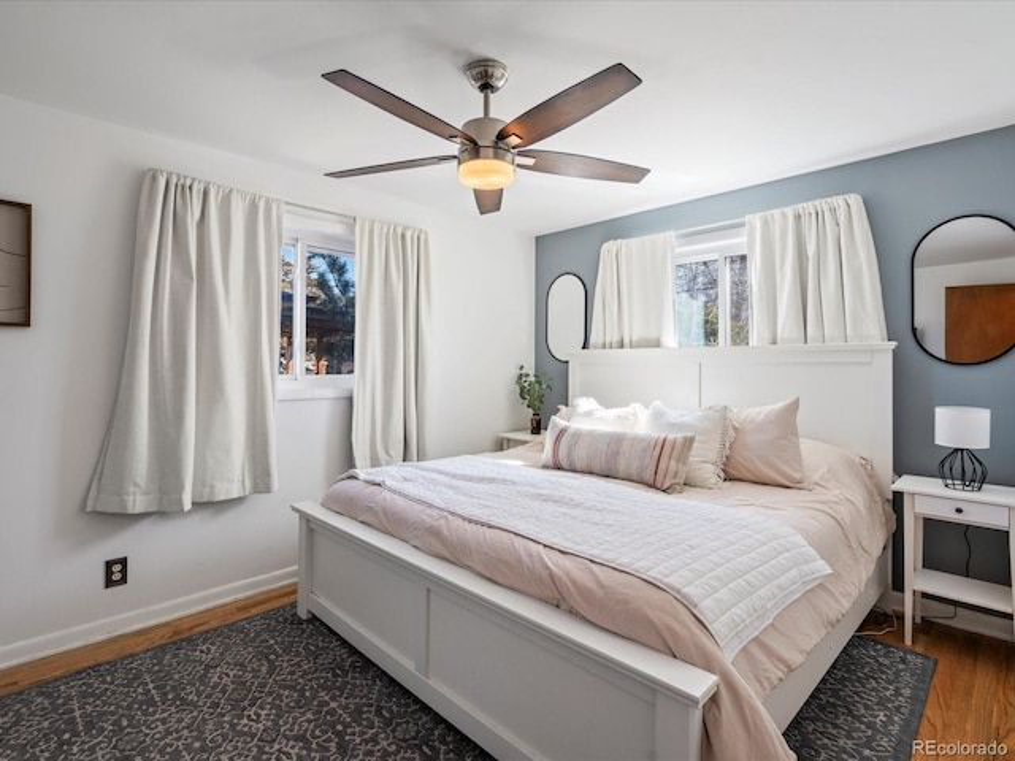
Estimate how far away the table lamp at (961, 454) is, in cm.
235.5
